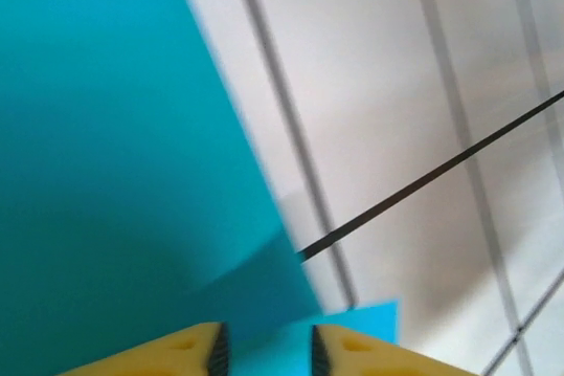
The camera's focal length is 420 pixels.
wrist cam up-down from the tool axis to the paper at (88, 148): up by 3.7 cm
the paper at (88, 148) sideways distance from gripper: left by 4.5 cm
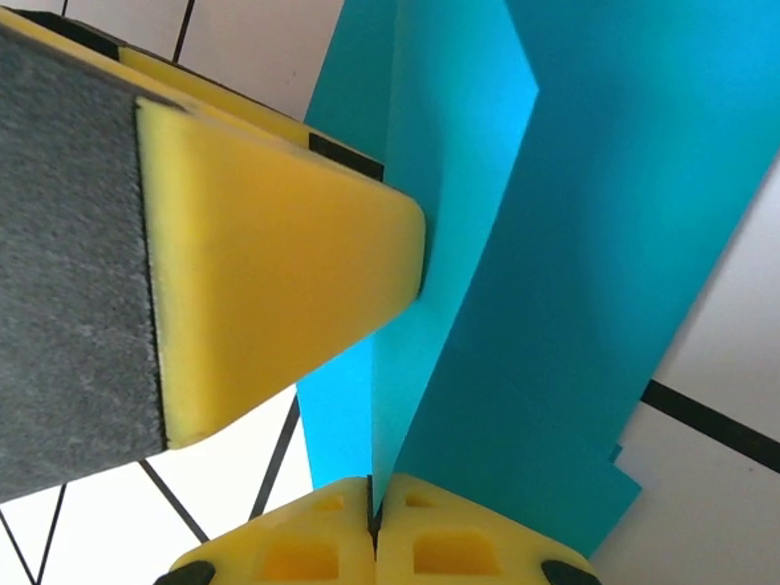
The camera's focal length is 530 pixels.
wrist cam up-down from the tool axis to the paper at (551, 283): up by 3.7 cm
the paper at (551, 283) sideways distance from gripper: right by 3.0 cm
